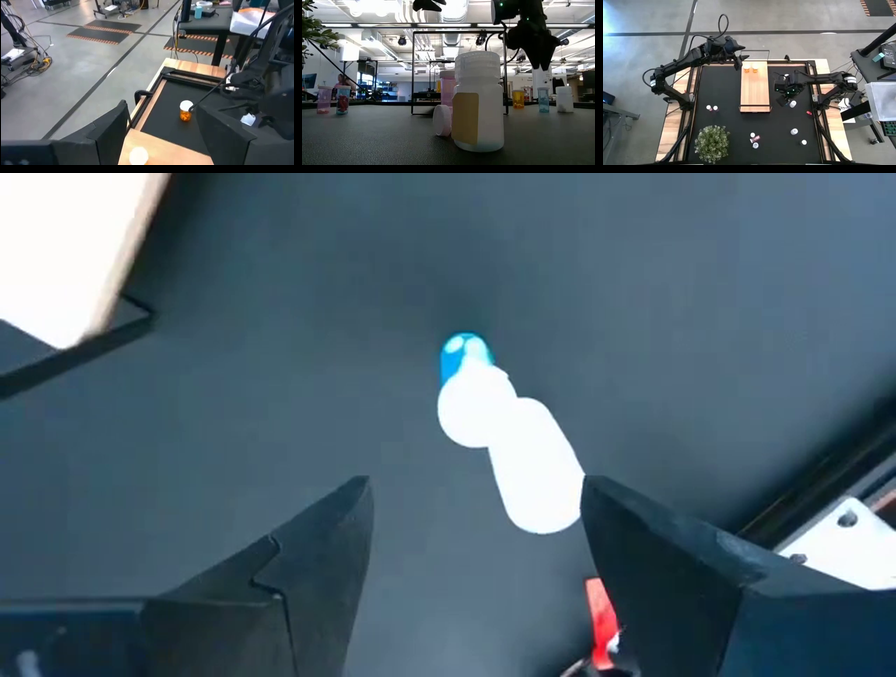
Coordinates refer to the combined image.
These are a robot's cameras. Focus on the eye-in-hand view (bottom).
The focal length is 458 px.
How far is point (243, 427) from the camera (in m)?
0.217
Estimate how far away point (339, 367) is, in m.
0.205
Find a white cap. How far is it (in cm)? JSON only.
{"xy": [467, 369], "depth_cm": 17.9}
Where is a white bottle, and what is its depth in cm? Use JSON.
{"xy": [540, 475], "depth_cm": 16.0}
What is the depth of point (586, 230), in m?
0.183
